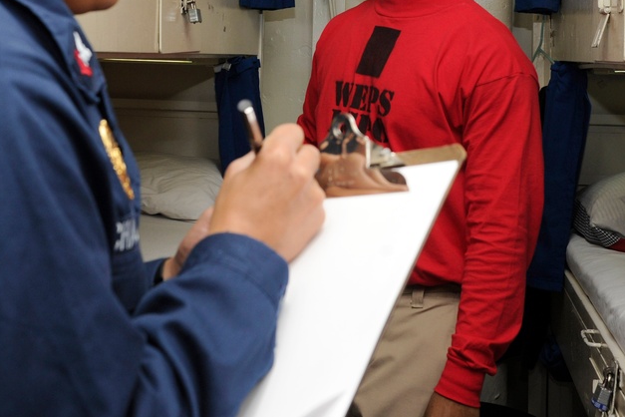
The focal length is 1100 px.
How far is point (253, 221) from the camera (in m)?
1.007
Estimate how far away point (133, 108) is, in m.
2.855
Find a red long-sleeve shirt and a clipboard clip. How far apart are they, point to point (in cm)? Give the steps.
Red long-sleeve shirt: pixel (442, 105), depth ≈ 171.7 cm
Clipboard clip: pixel (357, 144), depth ≈ 110.7 cm
Offset in the image plane ≈ 16.5 cm
Depth offset = 171.7 - 110.7 = 61.0 cm
Distance = √(offset in the image plane² + depth offset²) = √(16.5² + 61.0²) = 63.2 cm
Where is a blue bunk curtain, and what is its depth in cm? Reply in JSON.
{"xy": [559, 170], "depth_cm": 231.4}
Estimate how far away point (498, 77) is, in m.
1.694
